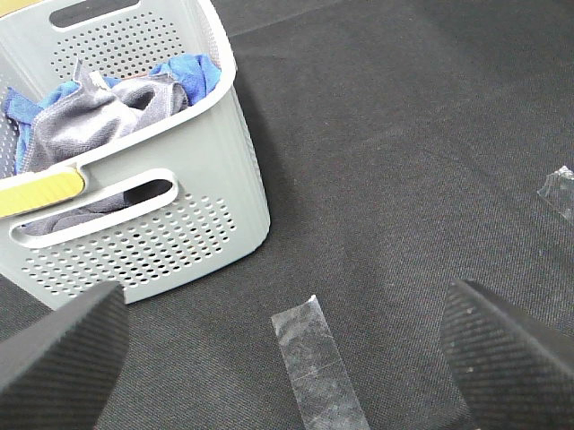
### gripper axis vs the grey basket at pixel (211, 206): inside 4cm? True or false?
False

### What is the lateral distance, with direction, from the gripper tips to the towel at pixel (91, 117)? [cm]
Estimate: 18.1cm left.

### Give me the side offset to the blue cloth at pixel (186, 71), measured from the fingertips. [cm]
About 10.9cm left.

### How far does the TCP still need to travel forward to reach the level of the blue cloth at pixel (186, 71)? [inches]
The blue cloth at pixel (186, 71): 17.1in.

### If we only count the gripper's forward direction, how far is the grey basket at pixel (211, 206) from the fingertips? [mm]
I'd say 234mm.

